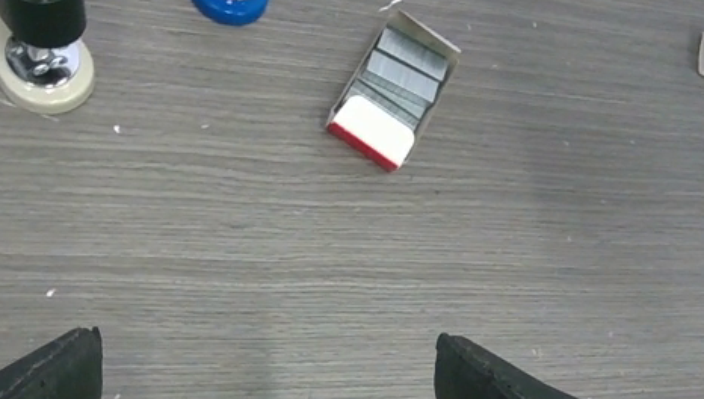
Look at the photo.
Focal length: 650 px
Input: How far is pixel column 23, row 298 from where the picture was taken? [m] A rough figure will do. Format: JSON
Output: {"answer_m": 0.22}
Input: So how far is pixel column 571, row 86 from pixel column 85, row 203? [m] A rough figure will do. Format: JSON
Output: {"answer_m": 0.26}
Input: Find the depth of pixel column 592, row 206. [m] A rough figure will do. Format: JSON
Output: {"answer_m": 0.34}
